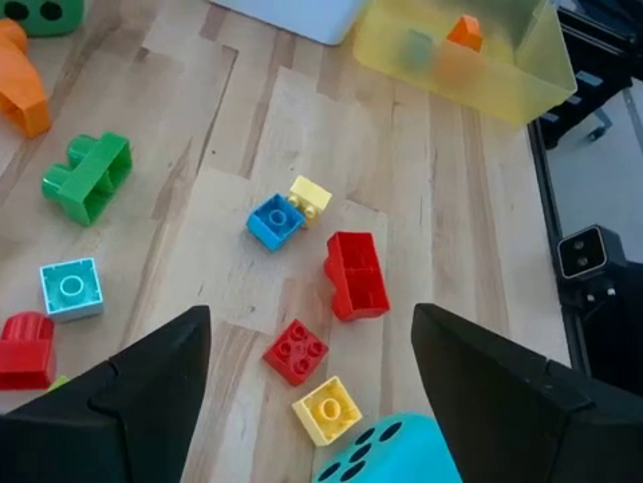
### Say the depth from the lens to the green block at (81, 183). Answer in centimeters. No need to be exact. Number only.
29

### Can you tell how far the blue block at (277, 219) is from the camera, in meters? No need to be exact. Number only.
0.34

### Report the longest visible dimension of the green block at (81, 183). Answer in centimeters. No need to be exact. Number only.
7

